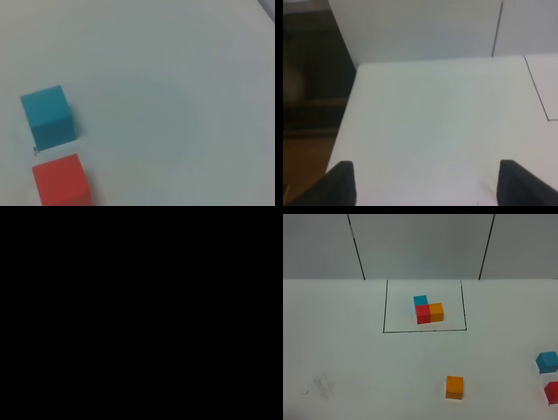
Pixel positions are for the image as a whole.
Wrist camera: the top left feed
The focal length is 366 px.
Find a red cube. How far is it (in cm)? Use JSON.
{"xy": [63, 189], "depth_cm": 30.8}
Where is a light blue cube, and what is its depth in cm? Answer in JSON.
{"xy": [48, 117], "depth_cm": 34.7}
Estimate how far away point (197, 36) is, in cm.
46.5
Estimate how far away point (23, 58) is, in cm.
44.3
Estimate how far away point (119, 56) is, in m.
0.446
